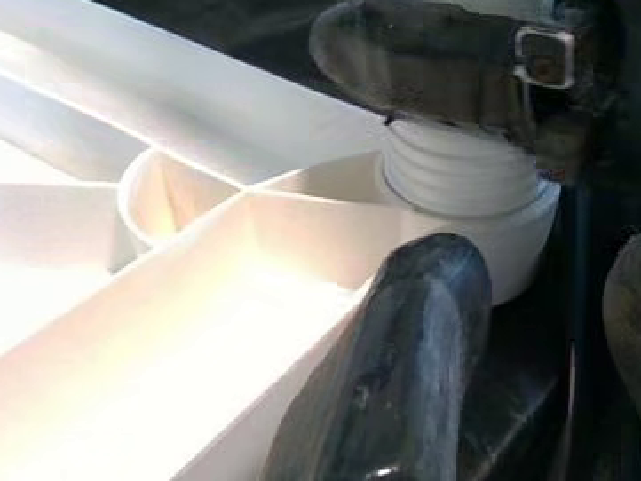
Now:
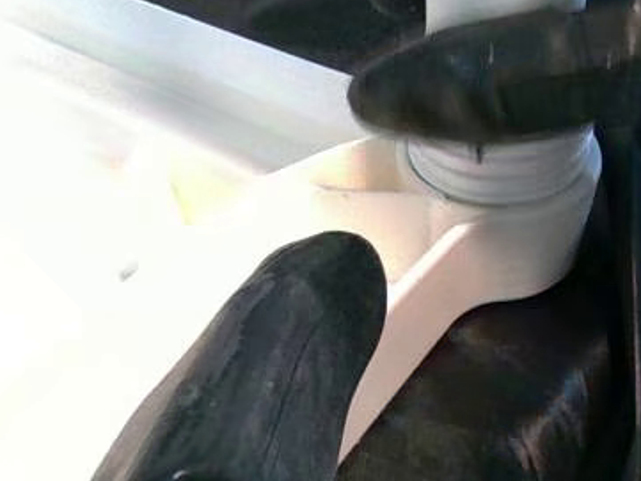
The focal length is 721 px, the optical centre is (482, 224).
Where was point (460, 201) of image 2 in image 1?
[427, 212]
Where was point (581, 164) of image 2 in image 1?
[536, 186]
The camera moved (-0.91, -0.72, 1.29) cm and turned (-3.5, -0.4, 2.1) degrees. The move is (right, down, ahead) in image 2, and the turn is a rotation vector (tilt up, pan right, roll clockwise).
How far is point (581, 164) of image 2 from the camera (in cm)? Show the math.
In image 1: (536, 186)
Lens distortion: small
Without the rotation = (536, 186) rotated by (3.5, 0.4, -2.1) degrees = (539, 140)
Shift in x = 539 − 581 = -42 px
Pixels from centre = 539 − 482 = 57 px
Depth = (focal length × move right − pixels from centre × move ahead) / shift = (721 × (-0.91) − 57 × 1.29) / (-42) = (-656.11 − 73.53) / (-42) = -729.64 / (-42) = 17.4 cm
